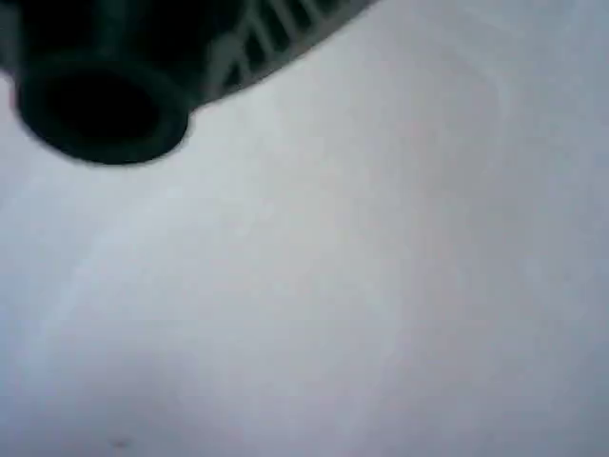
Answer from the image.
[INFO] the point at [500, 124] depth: 170 mm.
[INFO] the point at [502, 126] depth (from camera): 171 mm.
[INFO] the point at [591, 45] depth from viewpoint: 156 mm.
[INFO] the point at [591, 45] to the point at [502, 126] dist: 40 mm.
